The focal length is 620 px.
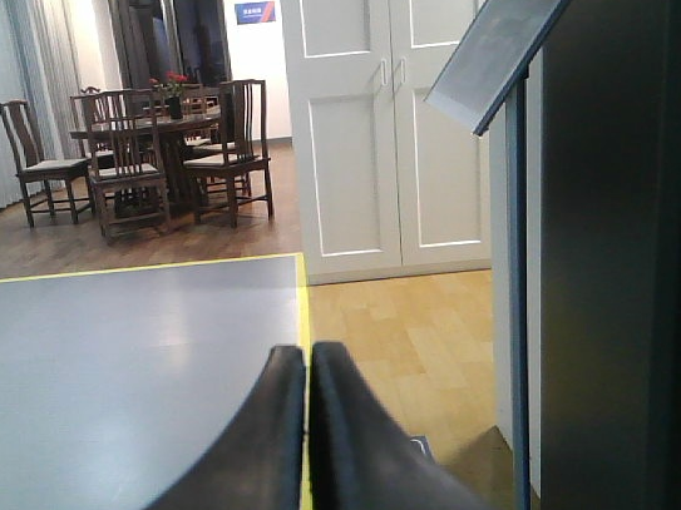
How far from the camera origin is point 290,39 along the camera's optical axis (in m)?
2.41

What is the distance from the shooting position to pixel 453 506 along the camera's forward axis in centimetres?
6.8

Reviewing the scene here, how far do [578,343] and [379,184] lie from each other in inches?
64.48

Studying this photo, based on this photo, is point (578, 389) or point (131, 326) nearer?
point (578, 389)

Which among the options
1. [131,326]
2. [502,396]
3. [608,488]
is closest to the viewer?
[608,488]

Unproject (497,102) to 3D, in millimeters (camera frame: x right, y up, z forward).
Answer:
(155, 152, 620)

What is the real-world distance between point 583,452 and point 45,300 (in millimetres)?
2208

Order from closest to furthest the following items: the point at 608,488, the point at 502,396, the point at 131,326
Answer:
the point at 608,488 → the point at 502,396 → the point at 131,326

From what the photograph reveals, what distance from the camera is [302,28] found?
2.38 meters

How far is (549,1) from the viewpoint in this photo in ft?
1.96

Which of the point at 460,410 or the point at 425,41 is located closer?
the point at 460,410

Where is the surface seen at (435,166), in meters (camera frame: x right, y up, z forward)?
(0.399, 0.374, 2.610)

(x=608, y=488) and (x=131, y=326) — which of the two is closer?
(x=608, y=488)

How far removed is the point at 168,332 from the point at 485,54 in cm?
178.4

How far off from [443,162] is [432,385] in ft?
3.54

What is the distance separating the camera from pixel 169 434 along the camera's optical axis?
165.4 centimetres

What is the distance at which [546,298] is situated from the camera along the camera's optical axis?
115.9cm

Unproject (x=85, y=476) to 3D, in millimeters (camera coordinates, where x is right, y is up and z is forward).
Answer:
(-555, -484, 1328)

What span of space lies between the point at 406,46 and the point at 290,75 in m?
0.48

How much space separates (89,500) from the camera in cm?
118.7

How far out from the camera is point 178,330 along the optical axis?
2.26m

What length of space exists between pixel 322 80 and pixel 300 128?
8.31 inches

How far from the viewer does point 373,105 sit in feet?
8.22
